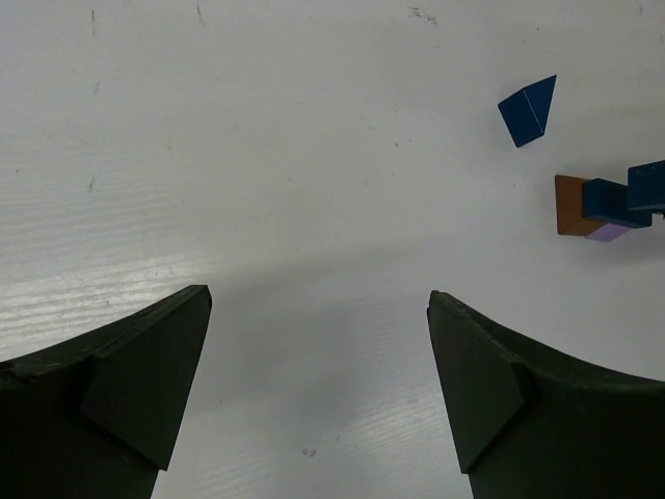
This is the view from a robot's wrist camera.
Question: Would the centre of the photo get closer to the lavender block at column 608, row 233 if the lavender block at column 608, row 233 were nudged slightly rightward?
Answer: no

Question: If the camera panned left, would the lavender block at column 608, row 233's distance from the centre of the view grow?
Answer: yes

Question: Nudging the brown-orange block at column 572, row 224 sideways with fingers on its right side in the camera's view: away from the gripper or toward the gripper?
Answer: toward the gripper

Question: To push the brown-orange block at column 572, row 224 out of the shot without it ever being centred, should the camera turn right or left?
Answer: left

